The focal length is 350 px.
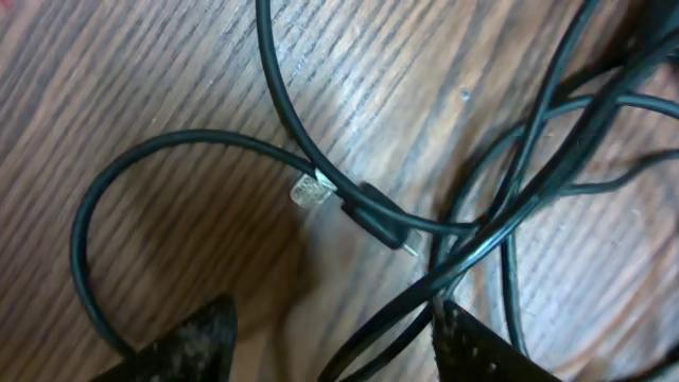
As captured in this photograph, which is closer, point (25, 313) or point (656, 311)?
point (25, 313)

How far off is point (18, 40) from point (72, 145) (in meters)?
0.029

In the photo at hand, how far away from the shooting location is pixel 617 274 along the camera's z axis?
0.470ft

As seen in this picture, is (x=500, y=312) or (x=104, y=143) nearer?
(x=104, y=143)

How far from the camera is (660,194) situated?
0.457ft

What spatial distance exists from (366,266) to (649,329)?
5.39 inches

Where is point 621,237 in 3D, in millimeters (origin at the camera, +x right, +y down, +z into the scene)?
(115, 19, 140)

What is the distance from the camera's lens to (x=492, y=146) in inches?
4.64

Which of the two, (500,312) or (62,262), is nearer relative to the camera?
(62,262)

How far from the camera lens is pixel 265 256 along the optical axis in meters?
0.115

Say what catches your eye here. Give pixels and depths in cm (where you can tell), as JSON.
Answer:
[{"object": "clear clip", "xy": [313, 191]}, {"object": "black plug", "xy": [378, 216], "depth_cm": 11.3}]

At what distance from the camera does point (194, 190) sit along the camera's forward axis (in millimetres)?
107

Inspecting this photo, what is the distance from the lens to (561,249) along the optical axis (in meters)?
0.136

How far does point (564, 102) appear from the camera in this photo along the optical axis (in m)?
0.118

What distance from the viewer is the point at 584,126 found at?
0.105 m

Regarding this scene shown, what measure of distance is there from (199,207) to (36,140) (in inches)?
1.88

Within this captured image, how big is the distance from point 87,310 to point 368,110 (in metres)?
0.107

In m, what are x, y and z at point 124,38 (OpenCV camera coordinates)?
(-0.061, -0.043, 0.096)
